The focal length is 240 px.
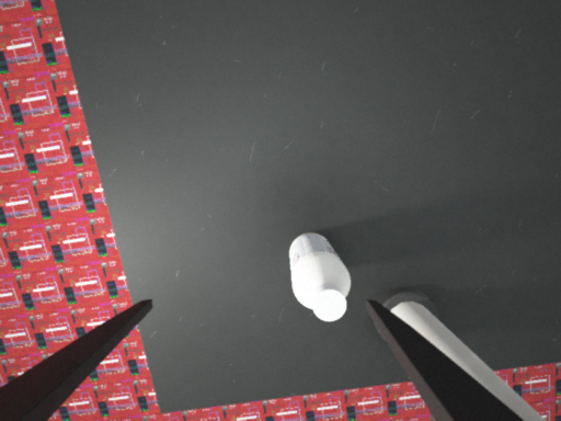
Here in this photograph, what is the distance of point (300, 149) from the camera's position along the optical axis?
1.124 ft

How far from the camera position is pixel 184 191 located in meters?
0.352

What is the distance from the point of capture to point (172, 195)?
0.353m

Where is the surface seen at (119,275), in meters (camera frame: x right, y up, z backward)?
(-0.734, -0.298, -1.113)

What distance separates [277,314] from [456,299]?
10.83 inches

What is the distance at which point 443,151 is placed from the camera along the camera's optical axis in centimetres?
34.2

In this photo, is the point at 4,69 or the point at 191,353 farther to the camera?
the point at 4,69

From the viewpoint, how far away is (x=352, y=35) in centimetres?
32.1

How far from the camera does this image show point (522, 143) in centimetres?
33.9

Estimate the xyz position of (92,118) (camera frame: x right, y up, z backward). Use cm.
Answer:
(-26.1, 12.7, -33.9)

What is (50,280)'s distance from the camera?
1.118 meters

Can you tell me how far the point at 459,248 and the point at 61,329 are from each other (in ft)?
5.270

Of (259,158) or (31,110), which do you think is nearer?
(259,158)

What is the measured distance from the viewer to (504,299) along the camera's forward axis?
14.67 inches

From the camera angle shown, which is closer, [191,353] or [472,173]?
[472,173]

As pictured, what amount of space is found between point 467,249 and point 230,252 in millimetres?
352

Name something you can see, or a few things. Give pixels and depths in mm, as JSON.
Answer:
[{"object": "bottle", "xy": [319, 276], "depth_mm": 239}]

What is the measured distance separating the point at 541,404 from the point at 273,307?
1723 mm
